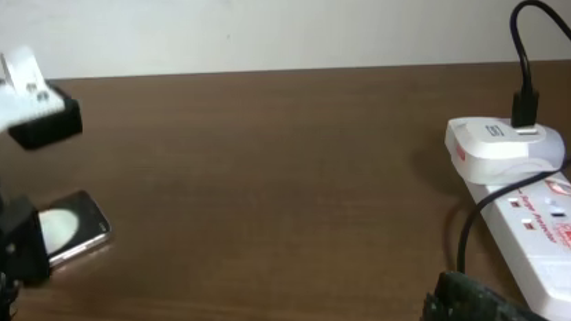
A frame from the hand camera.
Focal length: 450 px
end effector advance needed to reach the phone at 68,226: 0.226 m.
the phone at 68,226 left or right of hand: Left.
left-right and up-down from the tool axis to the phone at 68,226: Left by 0.128 m and down by 0.156 m.
